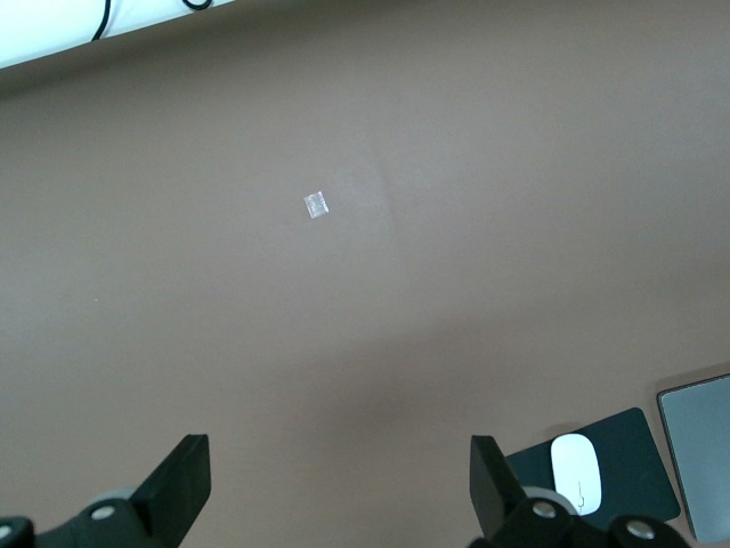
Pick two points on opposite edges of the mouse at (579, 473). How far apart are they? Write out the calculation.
True span ≈ 5.7 cm
Edges: (554, 477), (599, 471)
Span in pixels = √((599 − 554)² + (477 − 471)²) = 45 px
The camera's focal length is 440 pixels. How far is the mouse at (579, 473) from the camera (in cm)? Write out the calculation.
Distance from the camera = focal length × true span / span in pixels = 440 × 5.7 / 45 = 55.7 cm
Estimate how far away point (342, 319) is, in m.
0.59
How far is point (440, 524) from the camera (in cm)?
60.1
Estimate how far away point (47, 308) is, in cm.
60.1
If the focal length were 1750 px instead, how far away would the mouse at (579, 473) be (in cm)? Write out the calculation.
Distance from the camera = focal length × true span / span in pixels = 1750 × 5.7 / 45 = 221.7 cm
